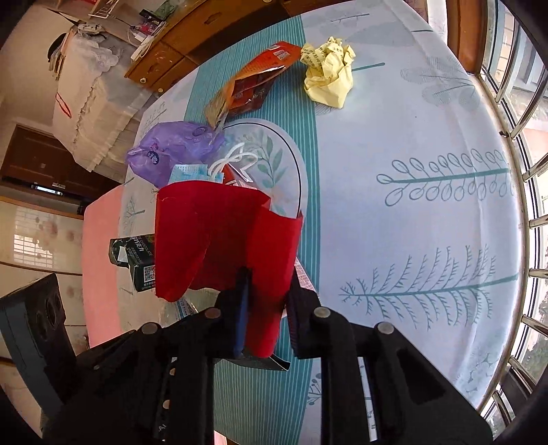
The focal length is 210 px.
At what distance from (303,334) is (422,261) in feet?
0.353

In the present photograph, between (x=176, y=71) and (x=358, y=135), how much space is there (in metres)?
1.031

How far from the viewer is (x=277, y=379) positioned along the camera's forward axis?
0.156 m

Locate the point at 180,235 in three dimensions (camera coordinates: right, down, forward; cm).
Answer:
(-5.2, 1.2, 12.0)

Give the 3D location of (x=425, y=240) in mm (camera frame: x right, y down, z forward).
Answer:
(112, 17, 118)

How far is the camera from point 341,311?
0.142 m

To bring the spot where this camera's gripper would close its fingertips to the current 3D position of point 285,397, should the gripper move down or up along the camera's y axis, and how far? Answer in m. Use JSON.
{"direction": "down", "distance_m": 0.138}

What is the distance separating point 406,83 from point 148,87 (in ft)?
3.974

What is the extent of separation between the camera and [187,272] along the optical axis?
5.13 inches

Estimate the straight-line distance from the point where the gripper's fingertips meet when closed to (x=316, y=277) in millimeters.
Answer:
50

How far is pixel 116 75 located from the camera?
30.12 inches

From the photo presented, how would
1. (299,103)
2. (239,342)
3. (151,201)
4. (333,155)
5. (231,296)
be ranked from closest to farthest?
(239,342) < (231,296) < (333,155) < (299,103) < (151,201)

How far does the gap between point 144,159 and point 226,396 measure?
1.025 ft

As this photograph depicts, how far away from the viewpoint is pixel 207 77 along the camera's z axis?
0.308 meters

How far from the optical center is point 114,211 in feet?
2.674

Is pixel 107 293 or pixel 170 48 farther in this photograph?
pixel 107 293

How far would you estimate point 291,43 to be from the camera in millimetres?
217

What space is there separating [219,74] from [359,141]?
26.7 centimetres

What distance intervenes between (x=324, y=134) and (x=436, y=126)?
0.102 metres

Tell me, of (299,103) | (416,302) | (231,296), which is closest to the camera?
(231,296)

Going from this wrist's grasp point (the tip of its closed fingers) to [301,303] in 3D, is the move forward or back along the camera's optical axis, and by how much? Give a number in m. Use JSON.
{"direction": "back", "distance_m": 0.043}

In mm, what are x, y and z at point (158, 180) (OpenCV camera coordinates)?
(-138, -46, 243)

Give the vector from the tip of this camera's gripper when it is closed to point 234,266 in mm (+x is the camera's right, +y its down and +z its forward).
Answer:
(-23, -3, 9)

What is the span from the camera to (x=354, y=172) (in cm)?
15.5

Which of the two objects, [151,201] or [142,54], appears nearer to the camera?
[151,201]

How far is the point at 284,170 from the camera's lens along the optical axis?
0.625 ft
